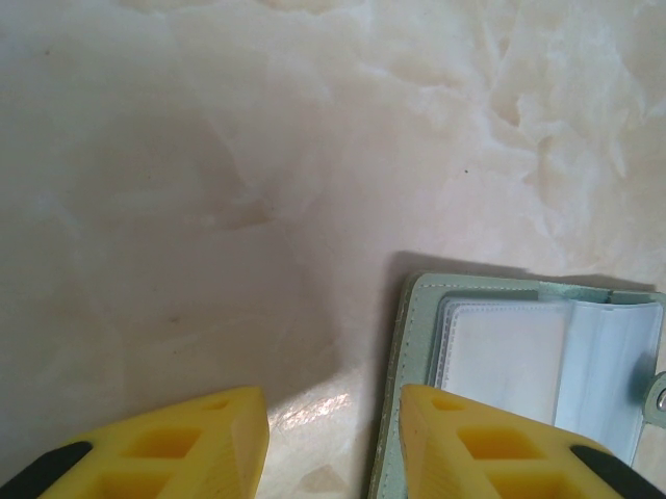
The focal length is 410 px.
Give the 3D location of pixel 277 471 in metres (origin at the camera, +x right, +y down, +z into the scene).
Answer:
(-0.012, 0.052, 0.097)

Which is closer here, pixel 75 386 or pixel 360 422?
pixel 75 386

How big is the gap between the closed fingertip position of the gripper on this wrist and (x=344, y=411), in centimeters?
1.4

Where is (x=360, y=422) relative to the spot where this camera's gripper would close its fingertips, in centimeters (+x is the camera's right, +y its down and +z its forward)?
(0.8, 1.1, 1.5)

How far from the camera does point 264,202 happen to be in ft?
0.286

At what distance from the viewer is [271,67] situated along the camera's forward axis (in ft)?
0.275

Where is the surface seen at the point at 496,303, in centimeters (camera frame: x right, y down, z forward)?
(4.9, 1.5, 11.8)

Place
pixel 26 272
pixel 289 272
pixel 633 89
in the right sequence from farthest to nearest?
pixel 633 89
pixel 289 272
pixel 26 272

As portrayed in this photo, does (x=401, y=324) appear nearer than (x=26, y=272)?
No

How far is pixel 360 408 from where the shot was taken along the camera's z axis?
108mm

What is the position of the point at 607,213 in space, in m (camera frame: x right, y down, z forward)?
(0.109, -0.015, 0.157)

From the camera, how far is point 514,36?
11.9cm

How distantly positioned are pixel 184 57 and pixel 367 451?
104 mm

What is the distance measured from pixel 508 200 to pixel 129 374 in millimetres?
113

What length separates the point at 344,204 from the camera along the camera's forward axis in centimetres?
9.7

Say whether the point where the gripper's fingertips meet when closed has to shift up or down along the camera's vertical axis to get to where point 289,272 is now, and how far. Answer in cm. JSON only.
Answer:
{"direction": "up", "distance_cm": 3.0}

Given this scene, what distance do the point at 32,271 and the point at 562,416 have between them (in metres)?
0.166

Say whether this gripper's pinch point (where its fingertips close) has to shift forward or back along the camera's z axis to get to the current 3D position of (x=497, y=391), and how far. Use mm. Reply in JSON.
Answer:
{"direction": "forward", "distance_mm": 30}

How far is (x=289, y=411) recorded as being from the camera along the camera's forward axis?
0.097 metres

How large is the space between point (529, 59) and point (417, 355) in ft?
0.311

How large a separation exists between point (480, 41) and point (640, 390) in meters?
0.168

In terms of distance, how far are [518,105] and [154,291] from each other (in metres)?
0.115

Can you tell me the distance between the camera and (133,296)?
7.6 cm

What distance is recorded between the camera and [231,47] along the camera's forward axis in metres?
0.079

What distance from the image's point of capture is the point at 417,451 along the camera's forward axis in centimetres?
7.7

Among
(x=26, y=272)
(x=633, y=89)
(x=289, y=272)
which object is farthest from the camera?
(x=633, y=89)
